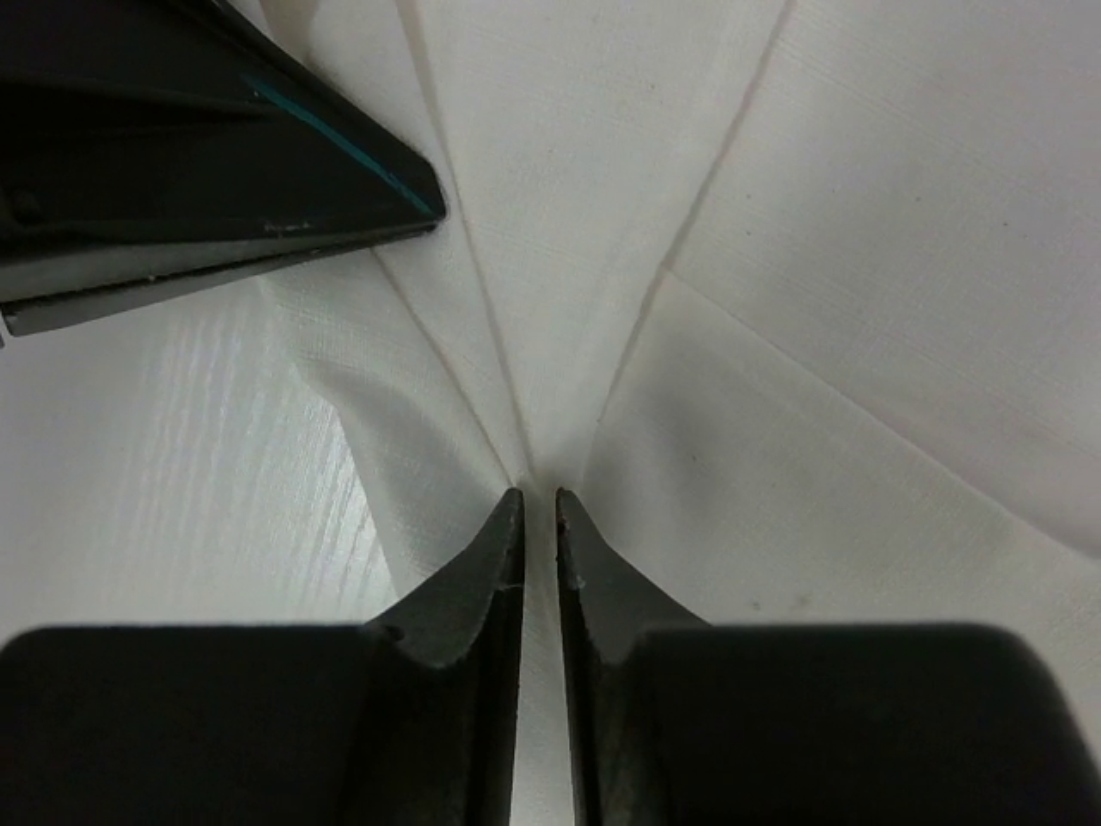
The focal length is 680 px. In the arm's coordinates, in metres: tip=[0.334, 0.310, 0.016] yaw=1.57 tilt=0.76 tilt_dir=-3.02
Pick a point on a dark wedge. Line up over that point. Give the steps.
Dark wedge: at (207, 155)
Going straight down, the gripper lands at: (539, 506)
Offset right in the picture ≈ -0.048 m
Offset up in the picture ≈ 0.067 m
Picture right, in the arm's axes = (cos(yaw), sin(yaw)) = (cos(1.57), sin(1.57)) = (0.001, 1.000)
Picture up, in the arm's axes = (-sin(yaw), cos(yaw)) = (-1.000, 0.001)
Move = offset right * picture right + offset up * picture up = -0.048 * (0.001, 1.000) + 0.067 * (-1.000, 0.001) = (-0.067, -0.048) m
Target = tip + move = (0.334, 0.310) + (-0.067, -0.048) = (0.267, 0.262) m
Length of the move = sqrt((-0.067)^2 + (-0.048)^2) = 0.082 m
Lined up to begin with (within 0.02 m)? 0.082 >= 0.02, so no
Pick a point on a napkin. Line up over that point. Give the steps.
Napkin: at (826, 258)
Going straight down, the gripper lands at: (539, 506)
Offset right in the picture ≈ 0.061 m
Offset up in the picture ≈ 0.053 m
Picture right, in the arm's axes = (cos(yaw), sin(yaw)) = (cos(1.57), sin(1.57)) = (0.001, 1.000)
Picture up, in the arm's axes = (-sin(yaw), cos(yaw)) = (-1.000, 0.001)
Move = offset right * picture right + offset up * picture up = 0.061 * (0.001, 1.000) + 0.053 * (-1.000, 0.001) = (-0.053, 0.061) m
Target = tip + move = (0.334, 0.310) + (-0.053, 0.061) = (0.281, 0.371) m
Length of the move = sqrt((-0.053)^2 + 0.061^2) = 0.081 m
Lined up to begin with (within 0.02 m)? 0.081 >= 0.02, so no
